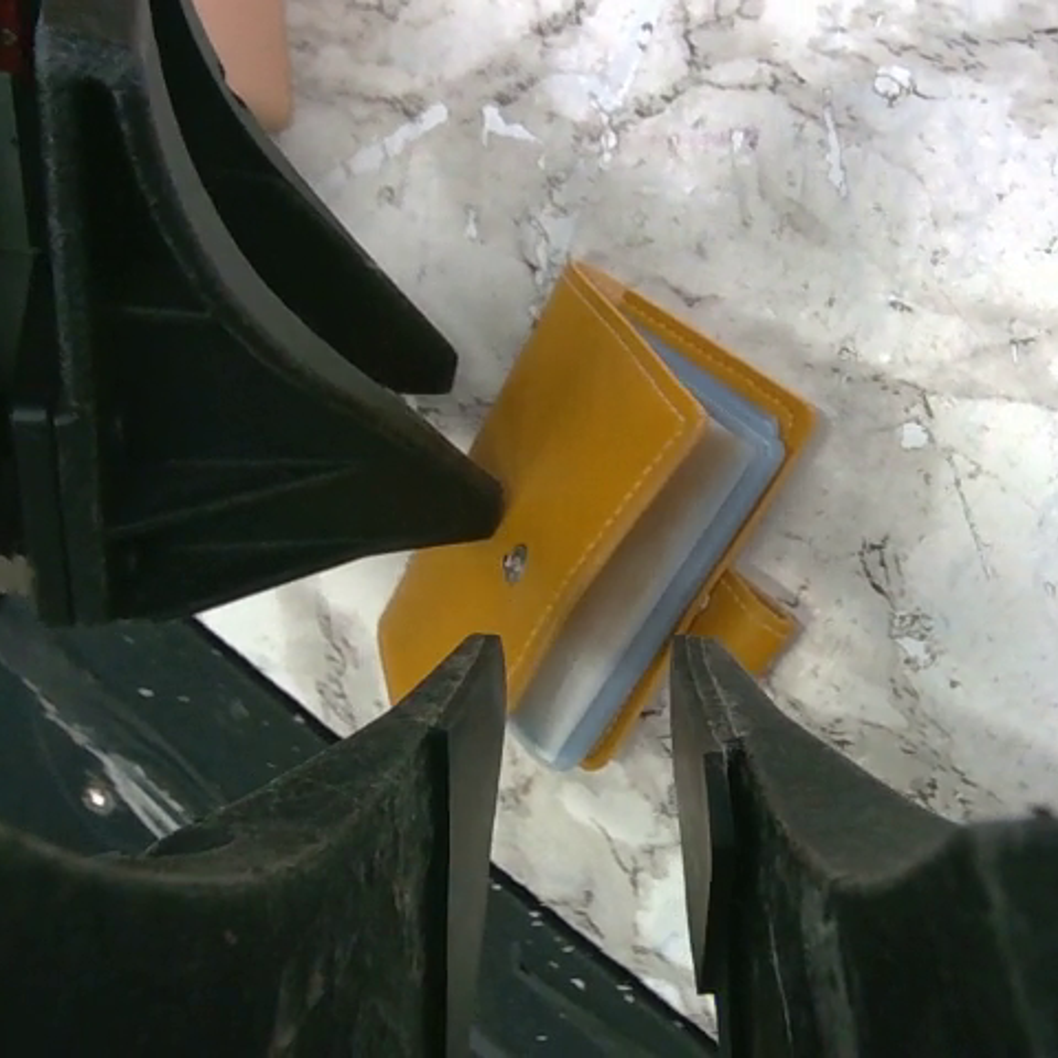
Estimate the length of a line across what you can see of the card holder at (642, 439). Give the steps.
Actual size ≈ 9.9 cm
Edge pixels: (524, 742), (731, 355)
Apparent size = sqrt((731 - 524)^2 + (742 - 355)^2) = 439 px
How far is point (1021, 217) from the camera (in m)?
0.189
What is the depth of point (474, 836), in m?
0.120
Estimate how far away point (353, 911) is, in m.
0.068
